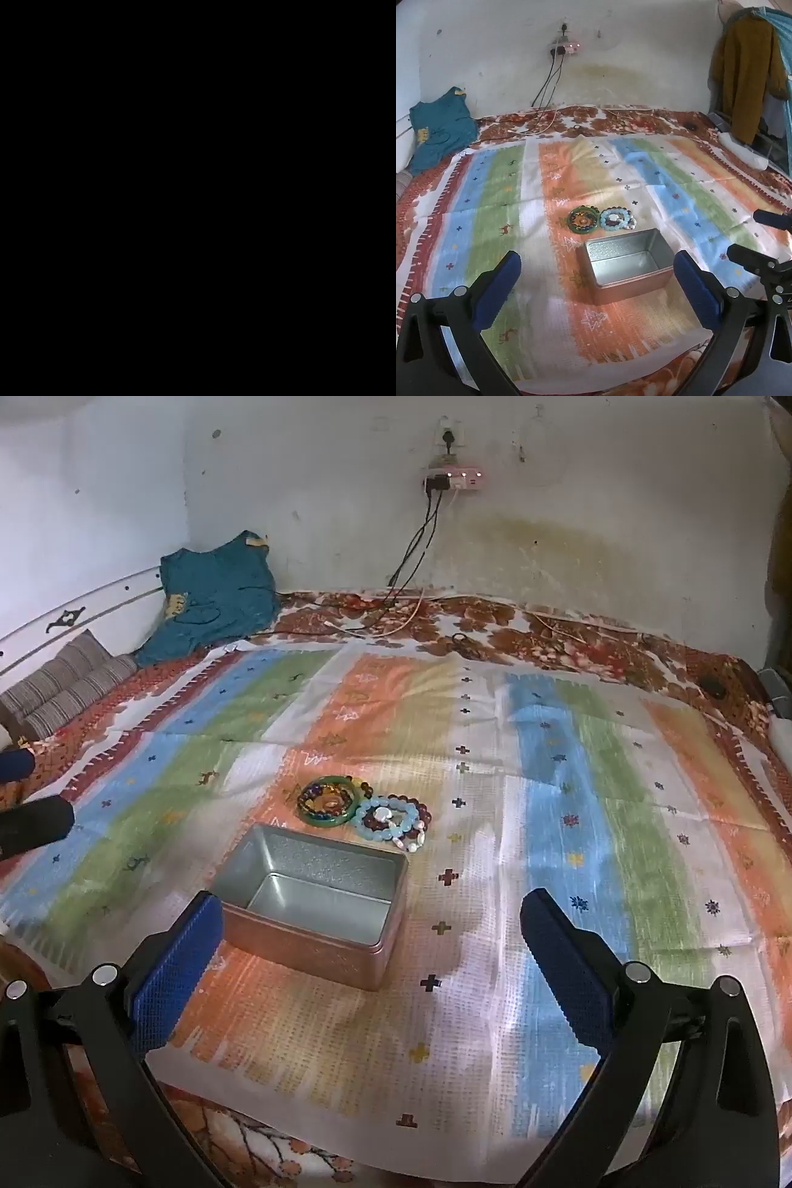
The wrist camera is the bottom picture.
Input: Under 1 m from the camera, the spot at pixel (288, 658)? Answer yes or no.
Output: Yes.
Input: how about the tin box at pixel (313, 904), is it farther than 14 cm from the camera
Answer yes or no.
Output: Yes.
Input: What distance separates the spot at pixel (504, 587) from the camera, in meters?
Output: Around 0.968 m.
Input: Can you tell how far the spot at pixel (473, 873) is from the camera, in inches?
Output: Around 14.0 in.
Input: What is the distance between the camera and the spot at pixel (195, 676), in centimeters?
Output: Around 72.7 cm.
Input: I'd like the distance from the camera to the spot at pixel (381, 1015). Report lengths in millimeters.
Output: Around 244 mm.
